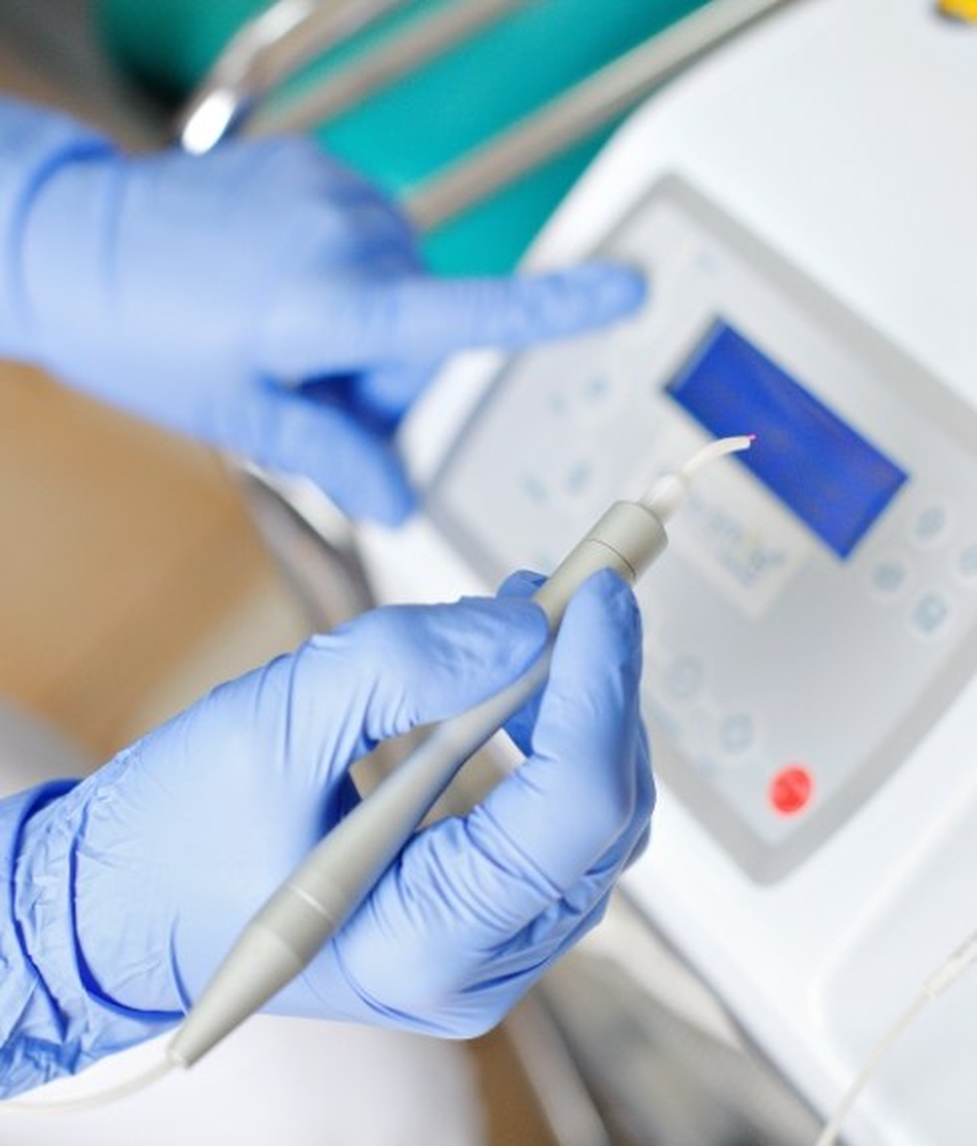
<question>Note to self: check how much farther the blue lcd display screen at column 788, row 438 is from the camera than the dental handpiece at column 412, row 788. Reply in plain English.</question>
<answer>Measured from the camera, the blue lcd display screen at column 788, row 438 sits behind the dental handpiece at column 412, row 788 by 65 millimetres.</answer>
<question>Note to self: check how much farther point column 325, row 215 is from the camera than the white handpiece tip at column 687, row 472. Reply in plain English.</question>
<answer>Measured from the camera, point column 325, row 215 sits behind the white handpiece tip at column 687, row 472 by 134 millimetres.</answer>
<question>Which is the closer of the two, point column 878, row 619 or point column 80, row 269? Reply in plain English.</question>
<answer>Comparing point column 878, row 619 and point column 80, row 269, the smaller distance from the camera belongs to point column 878, row 619.</answer>
<question>What distance separates point column 118, row 333 from the camera? Reply in plain English.</question>
<answer>The distance from the camera to point column 118, row 333 is 601 millimetres.</answer>
<question>Any idea how far the blue lcd display screen at column 788, row 438 is from point column 118, row 333? Reply in plain English.</question>
<answer>distance from the blue lcd display screen at column 788, row 438 to point column 118, row 333 is roughly 222 millimetres</answer>
<question>How far does the dental handpiece at column 412, row 788 sit from the white handpiece tip at column 687, row 472? Reply in plain English.</question>
<answer>The vector from the white handpiece tip at column 687, row 472 to the dental handpiece at column 412, row 788 has a length of 94 millimetres.</answer>
